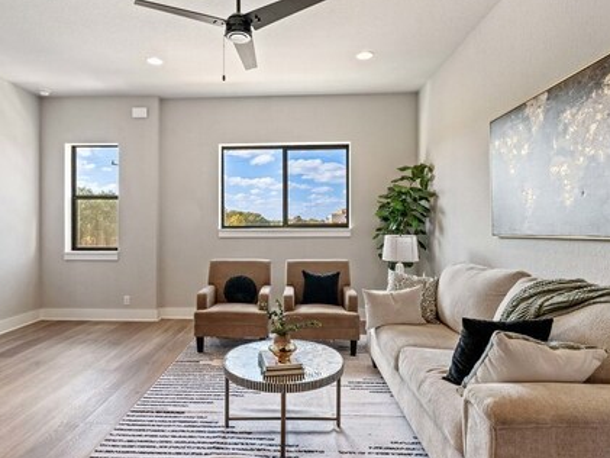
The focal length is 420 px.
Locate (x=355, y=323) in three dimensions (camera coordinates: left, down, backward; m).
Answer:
(-0.46, 0.88, -3.93)

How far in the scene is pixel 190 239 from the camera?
216 inches

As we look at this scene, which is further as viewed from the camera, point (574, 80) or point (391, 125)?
point (391, 125)

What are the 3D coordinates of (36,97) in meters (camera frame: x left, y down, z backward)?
(3.54, -1.73, -5.24)

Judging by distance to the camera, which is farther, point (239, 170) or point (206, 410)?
point (239, 170)

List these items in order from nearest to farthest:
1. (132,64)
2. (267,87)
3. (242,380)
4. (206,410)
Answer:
1. (242,380)
2. (206,410)
3. (132,64)
4. (267,87)

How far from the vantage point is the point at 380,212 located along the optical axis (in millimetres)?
5103

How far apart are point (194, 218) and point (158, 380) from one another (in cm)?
260

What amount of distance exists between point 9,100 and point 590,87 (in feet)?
18.5

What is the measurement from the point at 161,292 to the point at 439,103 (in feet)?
13.5

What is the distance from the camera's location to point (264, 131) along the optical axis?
18.0ft

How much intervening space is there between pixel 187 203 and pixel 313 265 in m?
2.02

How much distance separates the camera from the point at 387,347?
2.93 m

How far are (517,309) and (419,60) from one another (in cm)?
302

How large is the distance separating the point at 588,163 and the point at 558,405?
1.36 meters

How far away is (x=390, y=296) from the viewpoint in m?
3.41

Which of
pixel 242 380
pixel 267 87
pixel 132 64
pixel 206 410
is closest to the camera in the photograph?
pixel 242 380

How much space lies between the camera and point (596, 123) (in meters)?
2.19

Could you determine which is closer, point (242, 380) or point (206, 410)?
point (242, 380)

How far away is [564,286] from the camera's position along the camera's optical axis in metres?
2.17

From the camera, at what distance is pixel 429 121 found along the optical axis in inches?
195

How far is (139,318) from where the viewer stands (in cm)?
531

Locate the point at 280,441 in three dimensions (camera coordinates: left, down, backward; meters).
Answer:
(0.14, 1.18, -2.35)
